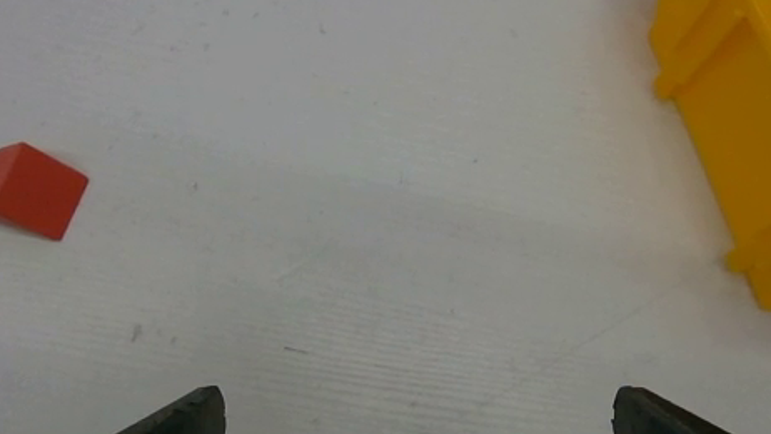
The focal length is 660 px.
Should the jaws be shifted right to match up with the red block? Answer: No.
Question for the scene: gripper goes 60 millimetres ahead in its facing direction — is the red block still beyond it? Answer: Yes.
